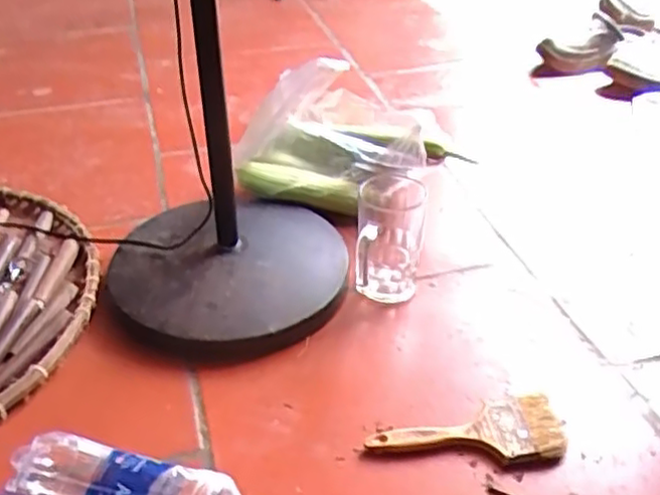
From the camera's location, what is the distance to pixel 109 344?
753 mm

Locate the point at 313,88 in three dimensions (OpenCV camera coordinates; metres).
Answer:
(-0.021, -0.203, 0.903)

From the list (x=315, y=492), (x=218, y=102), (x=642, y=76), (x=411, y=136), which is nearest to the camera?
(x=315, y=492)

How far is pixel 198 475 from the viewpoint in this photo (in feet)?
1.86

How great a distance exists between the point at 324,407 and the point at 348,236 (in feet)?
0.94

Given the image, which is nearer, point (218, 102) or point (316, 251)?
point (218, 102)

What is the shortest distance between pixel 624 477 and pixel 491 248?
1.229 ft

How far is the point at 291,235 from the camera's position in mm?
847

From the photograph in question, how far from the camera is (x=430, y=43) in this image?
1605mm

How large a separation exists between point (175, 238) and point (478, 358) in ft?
1.23

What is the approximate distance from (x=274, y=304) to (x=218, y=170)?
156 mm

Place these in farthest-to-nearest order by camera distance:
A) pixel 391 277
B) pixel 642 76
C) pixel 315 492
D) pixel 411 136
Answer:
pixel 642 76 → pixel 411 136 → pixel 391 277 → pixel 315 492

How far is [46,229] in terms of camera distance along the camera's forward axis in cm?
92.9

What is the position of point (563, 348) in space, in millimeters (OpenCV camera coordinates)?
(248, 107, 741)

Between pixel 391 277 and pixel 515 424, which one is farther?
pixel 391 277

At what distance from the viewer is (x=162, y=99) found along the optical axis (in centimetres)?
136.2

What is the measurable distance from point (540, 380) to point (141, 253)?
47.0 cm

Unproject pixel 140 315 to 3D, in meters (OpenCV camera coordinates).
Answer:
(-0.200, 0.072, 0.752)

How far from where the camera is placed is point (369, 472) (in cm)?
61.8

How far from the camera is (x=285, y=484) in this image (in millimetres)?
604

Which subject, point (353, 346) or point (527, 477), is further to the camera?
point (353, 346)

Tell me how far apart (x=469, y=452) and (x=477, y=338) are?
160 millimetres

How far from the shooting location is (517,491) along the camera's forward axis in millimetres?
600
